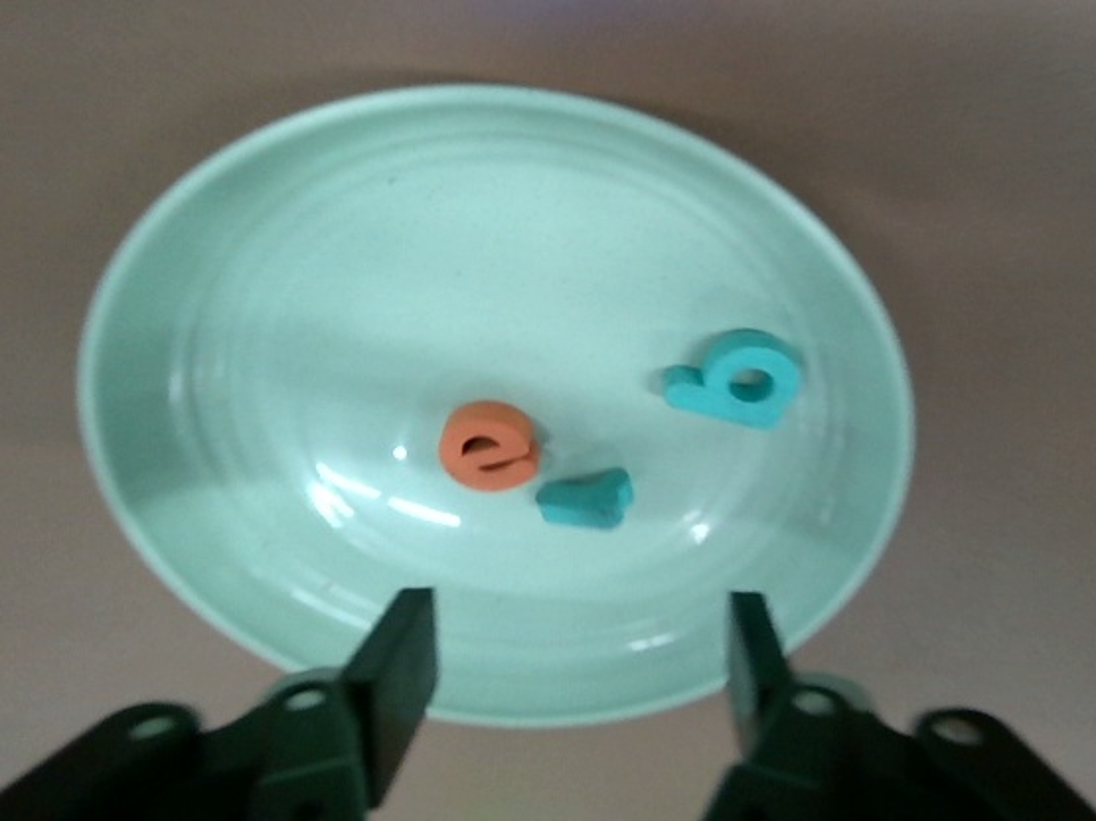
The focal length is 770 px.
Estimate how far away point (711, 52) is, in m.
0.162
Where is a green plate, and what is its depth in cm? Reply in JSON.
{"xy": [178, 289], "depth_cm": 17.0}
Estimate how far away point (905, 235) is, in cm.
18.4
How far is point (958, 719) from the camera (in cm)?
10.5
